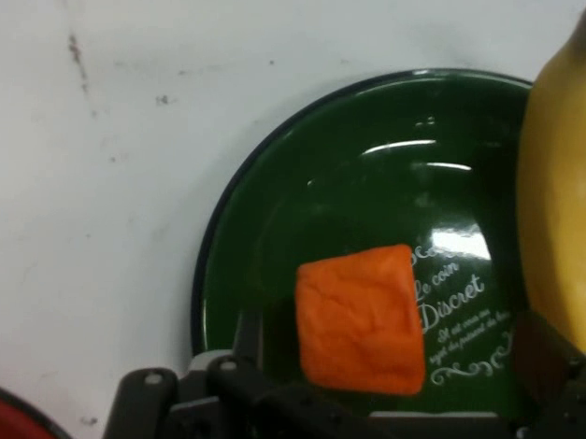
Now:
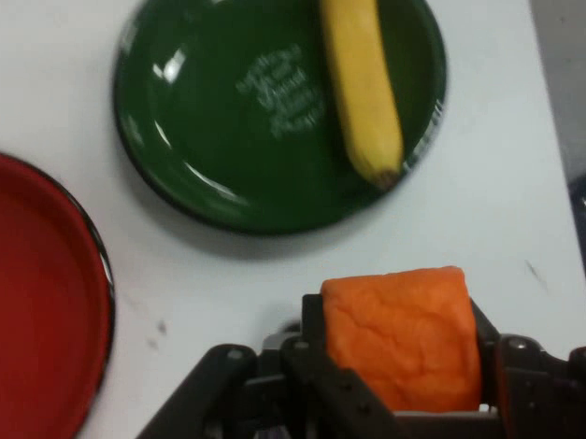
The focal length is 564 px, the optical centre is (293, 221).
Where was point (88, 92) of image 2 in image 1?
[160, 273]
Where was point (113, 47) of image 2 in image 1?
[204, 206]
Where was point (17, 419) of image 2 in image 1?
out of view
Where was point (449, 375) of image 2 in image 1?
moved
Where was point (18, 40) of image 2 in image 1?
[66, 180]
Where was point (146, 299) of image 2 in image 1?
out of view
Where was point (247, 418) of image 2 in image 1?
moved
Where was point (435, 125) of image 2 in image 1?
out of view
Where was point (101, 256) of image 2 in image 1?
out of view
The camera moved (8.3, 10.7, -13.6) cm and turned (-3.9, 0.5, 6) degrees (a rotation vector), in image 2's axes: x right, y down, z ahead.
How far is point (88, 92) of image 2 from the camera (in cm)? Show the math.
In image 1: (160, 273)
Lens distortion: small
Without the rotation = (160, 273) rotated by (3.9, -0.5, -6) degrees = (160, 248)
Shift in y = 248 - 92 = 156 px
Pixels from centre = 248 - 221 = 27 px
Depth = (focal length × move down - pixels from centre × move ahead) / shift = (564 × 10.7 - 27 × (-13.6)) / 156 = (6034.8 - (-367.2)) / 156 = 6402 / 156 = 41.0 cm
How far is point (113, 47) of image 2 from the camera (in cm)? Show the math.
In image 1: (204, 206)
Lens distortion: small
Without the rotation = (204, 206) rotated by (3.9, -0.5, -6) degrees = (196, 177)
Shift in y = 177 - 47 = 130 px
Pixels from centre = 177 - 221 = -44 px
Depth = (focal length × move down - pixels from centre × move ahead) / shift = (564 × 10.7 - (-44) × (-13.6)) / 130 = (6034.8 - 598.4) / 130 = 5436.4 / 130 = 41.8 cm
